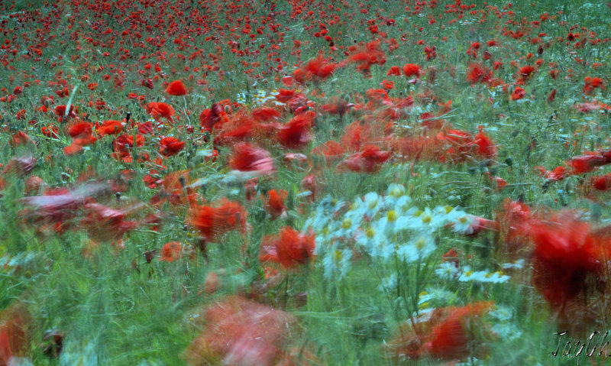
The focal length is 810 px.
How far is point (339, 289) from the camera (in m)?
1.097
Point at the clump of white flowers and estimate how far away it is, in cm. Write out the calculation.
Position in the image: (380, 229)
Edges: (304, 229), (472, 220)
Size in pixels = sqrt((472 - 304)^2 + (229 - 220)^2) = 168 px
Physical size: about 22.6 cm
Depth = focal length * physical size / size in pixels = 810 * 22.6 / 168 = 109.0 cm
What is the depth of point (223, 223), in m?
1.126
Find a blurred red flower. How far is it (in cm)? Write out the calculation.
Position in the image: (218, 218)
Edges: (187, 221), (247, 216)
Size in pixels = sqrt((247 - 187)^2 + (221 - 216)^2) = 60 px
Physical size: about 8.3 cm
Depth = focal length * physical size / size in pixels = 810 * 8.3 / 60 = 112.1 cm
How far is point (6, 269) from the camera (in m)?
1.288
